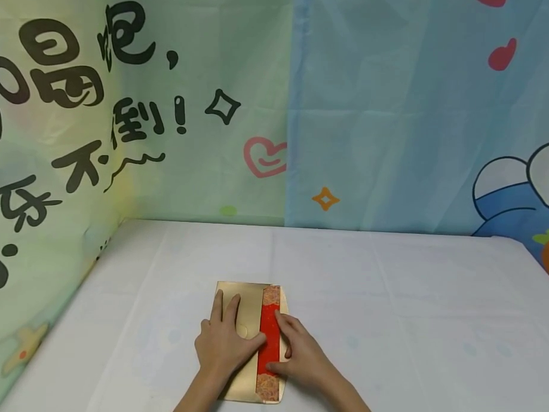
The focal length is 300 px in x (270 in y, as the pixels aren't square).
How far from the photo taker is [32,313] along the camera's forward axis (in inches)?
18.41

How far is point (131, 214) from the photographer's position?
29.66 inches

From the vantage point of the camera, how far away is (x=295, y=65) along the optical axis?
1.687ft

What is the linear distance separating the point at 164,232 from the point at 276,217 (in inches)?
11.47

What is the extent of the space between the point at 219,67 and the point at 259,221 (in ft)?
1.341

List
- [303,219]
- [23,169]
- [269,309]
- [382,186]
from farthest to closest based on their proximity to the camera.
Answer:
[303,219] > [382,186] > [269,309] > [23,169]

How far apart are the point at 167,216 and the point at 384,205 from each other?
1.800 feet

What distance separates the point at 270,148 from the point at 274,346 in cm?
42.4

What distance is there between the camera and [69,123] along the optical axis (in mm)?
456

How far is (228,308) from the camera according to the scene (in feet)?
1.728

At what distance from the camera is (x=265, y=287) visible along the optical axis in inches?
23.25

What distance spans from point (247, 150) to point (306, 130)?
0.135 m

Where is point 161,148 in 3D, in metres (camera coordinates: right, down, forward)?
(-0.249, -0.140, 0.639)

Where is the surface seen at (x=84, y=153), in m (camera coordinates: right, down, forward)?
(-0.334, -0.102, 0.499)

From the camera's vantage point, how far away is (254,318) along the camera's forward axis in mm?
539

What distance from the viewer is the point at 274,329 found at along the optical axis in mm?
529

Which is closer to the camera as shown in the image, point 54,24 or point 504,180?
point 54,24

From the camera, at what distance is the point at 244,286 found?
592 mm

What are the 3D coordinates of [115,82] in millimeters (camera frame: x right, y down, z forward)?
(-283, -244, 512)

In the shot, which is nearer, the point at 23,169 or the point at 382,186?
the point at 23,169

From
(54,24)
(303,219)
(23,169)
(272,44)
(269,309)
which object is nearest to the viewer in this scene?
(54,24)

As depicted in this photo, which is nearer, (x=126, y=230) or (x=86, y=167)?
(x=86, y=167)

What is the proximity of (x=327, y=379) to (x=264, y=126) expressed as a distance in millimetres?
496
